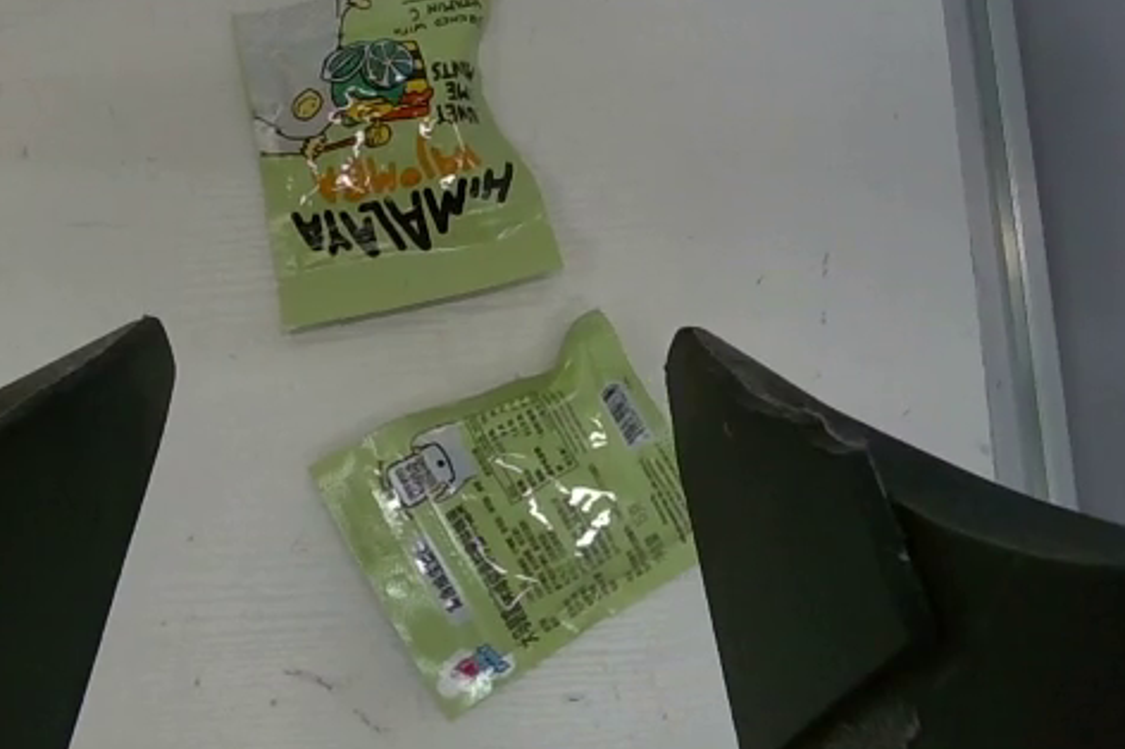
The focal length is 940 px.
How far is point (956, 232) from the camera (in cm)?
32.0
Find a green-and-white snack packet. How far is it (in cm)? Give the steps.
Pixel: (511, 516)
Edges: (462, 401), (587, 626)
Apparent size = √((587 − 462)² + (626 − 401)²) = 257 px
Actual size ≈ 8.0 cm
Distance from the camera = focal length × actual size / apparent size = 940 × 8.0 / 257 = 29.3 cm
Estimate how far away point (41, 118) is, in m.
0.304
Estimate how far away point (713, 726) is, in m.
0.304
